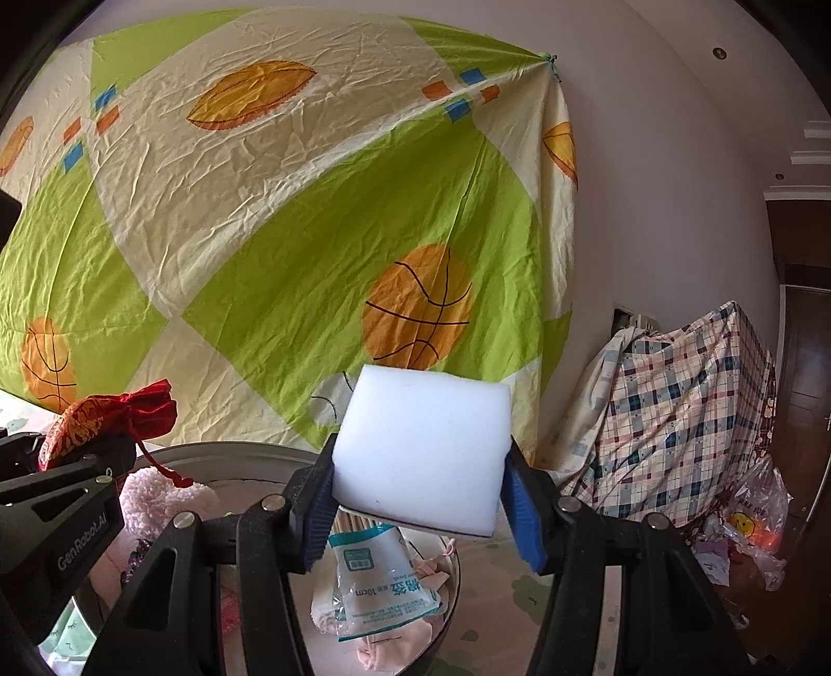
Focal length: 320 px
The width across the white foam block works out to 54 mm.
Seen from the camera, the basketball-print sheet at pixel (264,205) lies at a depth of 290 mm.
